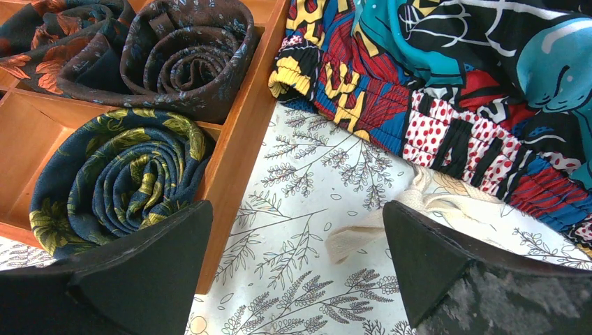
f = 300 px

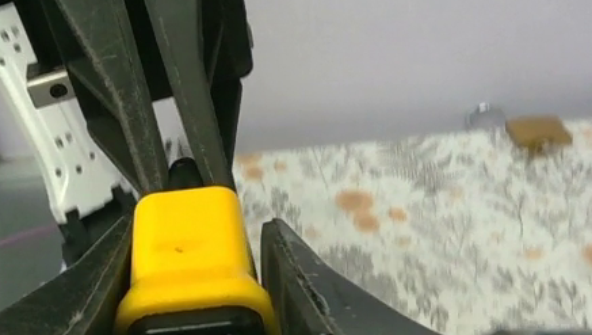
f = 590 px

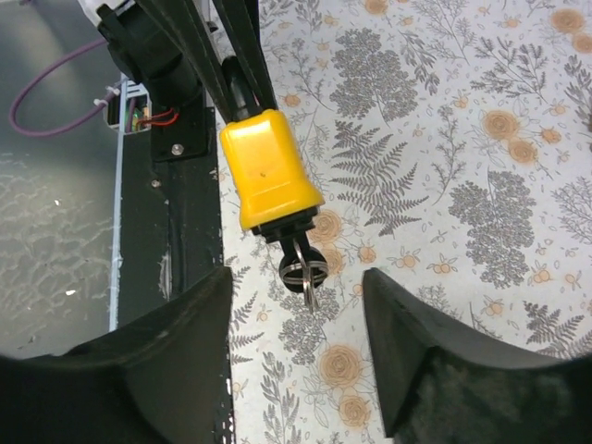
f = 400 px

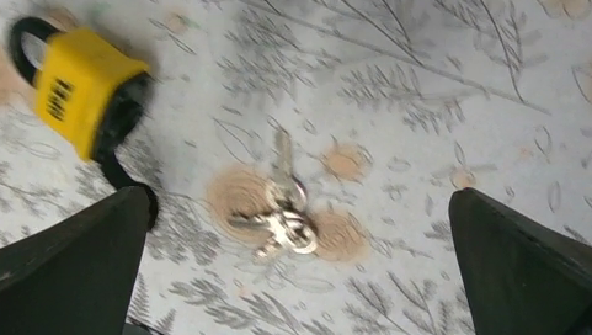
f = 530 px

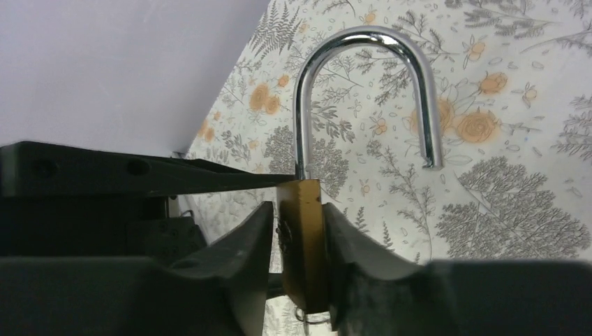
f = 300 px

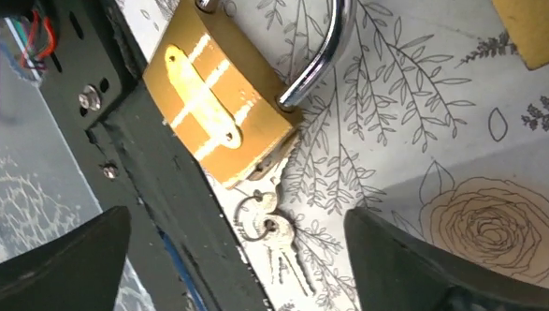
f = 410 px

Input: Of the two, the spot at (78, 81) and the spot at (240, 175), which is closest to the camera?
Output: the spot at (240, 175)
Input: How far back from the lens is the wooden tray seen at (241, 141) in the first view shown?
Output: 186 millimeters
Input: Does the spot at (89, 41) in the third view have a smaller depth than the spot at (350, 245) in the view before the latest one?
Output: no
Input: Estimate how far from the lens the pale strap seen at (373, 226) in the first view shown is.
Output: 185 millimeters
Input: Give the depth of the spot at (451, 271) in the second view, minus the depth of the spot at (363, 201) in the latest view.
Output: 497 millimeters
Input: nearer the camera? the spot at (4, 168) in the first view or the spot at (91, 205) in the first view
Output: the spot at (91, 205) in the first view
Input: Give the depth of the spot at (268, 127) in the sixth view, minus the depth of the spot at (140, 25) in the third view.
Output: -248 millimeters
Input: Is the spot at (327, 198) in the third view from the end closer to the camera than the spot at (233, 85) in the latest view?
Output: no
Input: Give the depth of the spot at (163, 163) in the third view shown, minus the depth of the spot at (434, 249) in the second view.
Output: -182 millimeters
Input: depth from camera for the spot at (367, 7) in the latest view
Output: 127 millimeters
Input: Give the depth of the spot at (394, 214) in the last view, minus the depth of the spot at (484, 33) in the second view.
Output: -678 millimeters
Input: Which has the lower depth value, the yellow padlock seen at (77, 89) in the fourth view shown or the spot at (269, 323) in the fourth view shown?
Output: the yellow padlock seen at (77, 89) in the fourth view shown
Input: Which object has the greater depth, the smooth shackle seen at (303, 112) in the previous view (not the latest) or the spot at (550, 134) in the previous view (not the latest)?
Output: the spot at (550, 134) in the previous view (not the latest)
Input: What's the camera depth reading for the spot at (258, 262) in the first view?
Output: 188 millimeters
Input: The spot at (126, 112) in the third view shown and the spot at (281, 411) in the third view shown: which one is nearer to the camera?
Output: the spot at (281, 411) in the third view shown
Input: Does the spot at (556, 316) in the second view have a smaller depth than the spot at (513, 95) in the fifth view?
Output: no
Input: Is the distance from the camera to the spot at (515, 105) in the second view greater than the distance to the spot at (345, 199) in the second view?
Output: yes
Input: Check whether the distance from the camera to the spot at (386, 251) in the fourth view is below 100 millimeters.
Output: no
